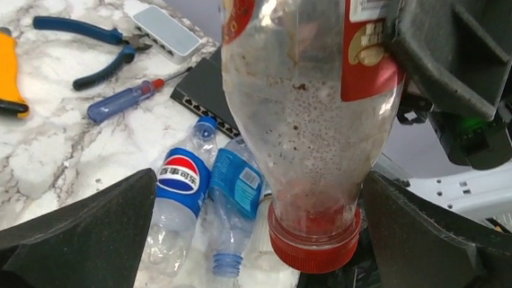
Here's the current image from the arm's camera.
For alignment with the yellow handle, would you move the gripper left or right?
A. left
B. right
=> A
Sideways, where's the bottle seen at (184, 174) compared to the fingertips?
A. right 9.3 centimetres
B. left 9.3 centimetres
=> B
How far does the camera sit from the yellow handle?
A. 7.6 centimetres
B. 3.5 centimetres
C. 16.5 centimetres
D. 36.0 centimetres
=> D
Give me the depth of the bottle seen at (184, 174).
A. 82.2 centimetres
B. 171.6 centimetres
C. 39.4 centimetres
=> C
